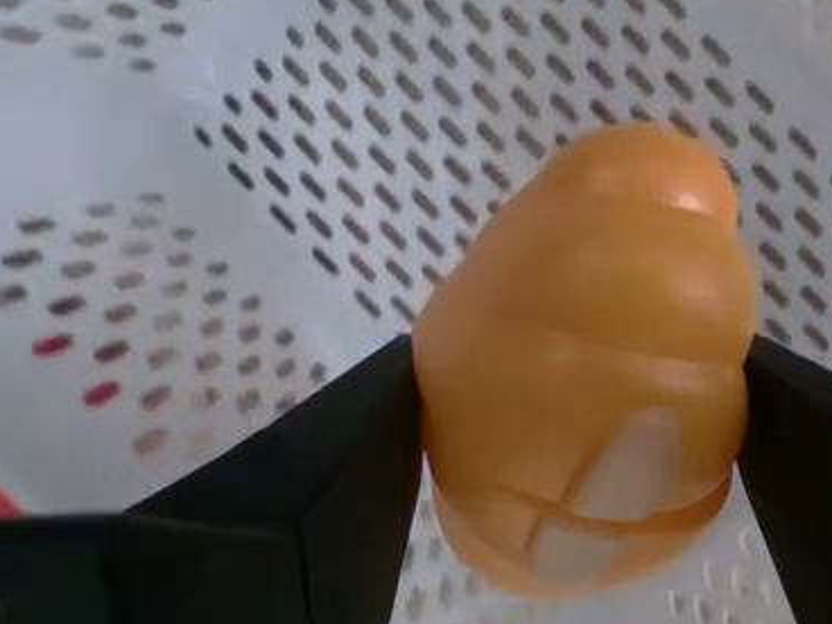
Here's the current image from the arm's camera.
Find the gripper displacement, left-right and up-down in the camera view, that aligns it with the orange toy at (584, 326). left 0.1 in and up 0.7 in
In this picture, how far from the camera is the orange toy at (584, 326)? roughly 3.3 in
